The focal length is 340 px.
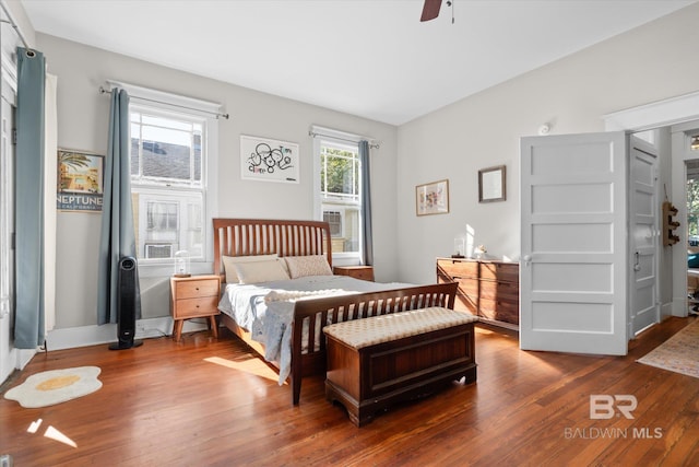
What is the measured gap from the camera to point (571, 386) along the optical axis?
98.4 inches

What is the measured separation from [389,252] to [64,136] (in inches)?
178

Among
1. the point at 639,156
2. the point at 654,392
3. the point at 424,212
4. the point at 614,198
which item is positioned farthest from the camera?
the point at 424,212

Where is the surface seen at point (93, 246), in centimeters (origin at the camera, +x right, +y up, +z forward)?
(-268, -14, 353)

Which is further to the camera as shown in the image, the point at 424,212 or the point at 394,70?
the point at 424,212

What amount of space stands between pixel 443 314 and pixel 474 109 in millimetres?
3273

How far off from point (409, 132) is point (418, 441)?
4873 millimetres

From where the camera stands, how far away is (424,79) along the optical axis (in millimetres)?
4234

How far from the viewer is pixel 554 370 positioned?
280cm

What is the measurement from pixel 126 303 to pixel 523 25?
469 cm

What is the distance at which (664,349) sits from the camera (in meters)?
3.25

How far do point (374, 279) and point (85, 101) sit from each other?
424cm

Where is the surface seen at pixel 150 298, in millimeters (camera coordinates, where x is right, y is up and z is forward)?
(-2253, -728, 3814)

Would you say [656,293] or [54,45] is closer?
[54,45]

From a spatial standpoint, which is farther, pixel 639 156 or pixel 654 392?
pixel 639 156

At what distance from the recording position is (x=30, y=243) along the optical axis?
276 cm

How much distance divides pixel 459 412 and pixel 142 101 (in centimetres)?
430

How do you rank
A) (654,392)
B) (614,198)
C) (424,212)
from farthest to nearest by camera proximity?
(424,212) → (614,198) → (654,392)

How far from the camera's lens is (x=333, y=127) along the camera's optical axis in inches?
206

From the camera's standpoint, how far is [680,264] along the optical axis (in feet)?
14.9

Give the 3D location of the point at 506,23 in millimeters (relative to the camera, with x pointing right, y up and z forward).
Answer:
(1456, 1948, 3135)

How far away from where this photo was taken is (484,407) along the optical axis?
2.19 m

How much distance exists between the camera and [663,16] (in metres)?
3.03
